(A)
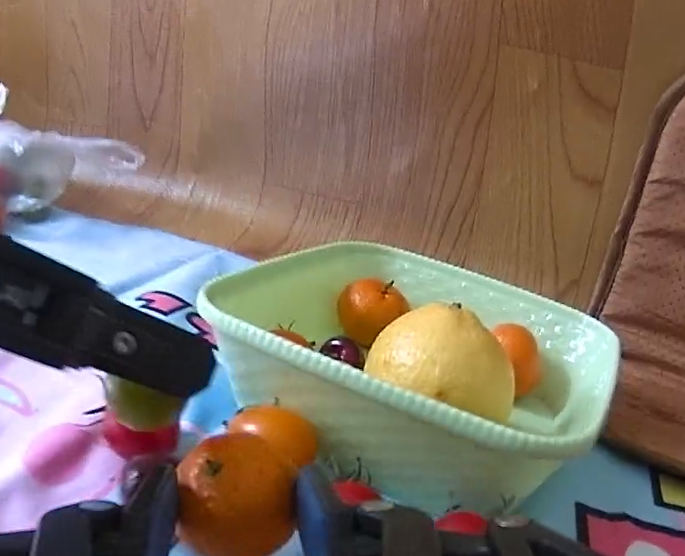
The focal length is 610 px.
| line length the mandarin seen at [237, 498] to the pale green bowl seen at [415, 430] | 99 mm |
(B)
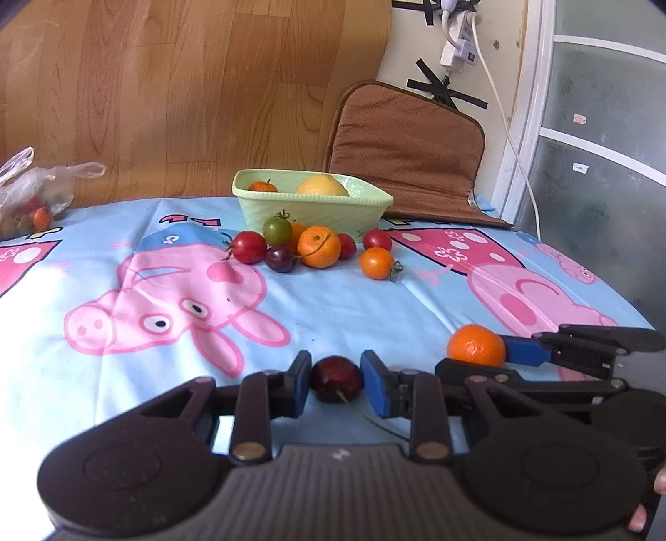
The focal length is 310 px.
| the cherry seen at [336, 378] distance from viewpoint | 139 mm |
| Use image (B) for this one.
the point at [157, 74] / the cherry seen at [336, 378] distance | 503 mm |
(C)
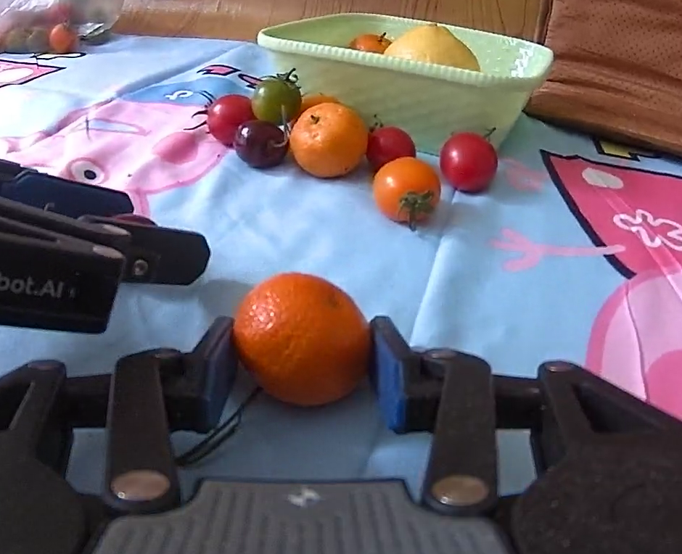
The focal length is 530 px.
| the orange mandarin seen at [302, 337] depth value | 121 mm |
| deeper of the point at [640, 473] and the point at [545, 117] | the point at [545, 117] |
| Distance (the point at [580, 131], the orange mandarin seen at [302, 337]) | 314 mm |
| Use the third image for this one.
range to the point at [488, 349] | 171 mm |
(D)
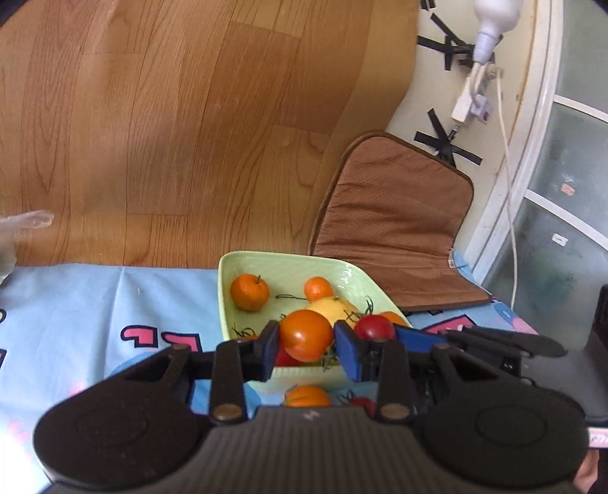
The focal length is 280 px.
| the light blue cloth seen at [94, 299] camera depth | 227 mm |
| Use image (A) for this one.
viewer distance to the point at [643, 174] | 385 mm |
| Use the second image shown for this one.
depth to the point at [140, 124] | 370 mm |
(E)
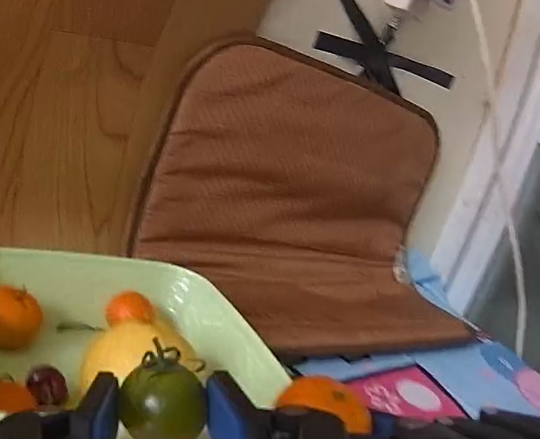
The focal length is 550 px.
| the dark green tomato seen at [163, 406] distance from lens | 137 mm |
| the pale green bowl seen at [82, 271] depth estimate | 350 mm |
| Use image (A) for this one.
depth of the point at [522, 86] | 408 mm |
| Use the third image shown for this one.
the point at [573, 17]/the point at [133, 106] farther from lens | the point at [573, 17] |
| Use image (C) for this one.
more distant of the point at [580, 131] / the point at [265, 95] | the point at [580, 131] |
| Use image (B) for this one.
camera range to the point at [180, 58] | 332 mm |
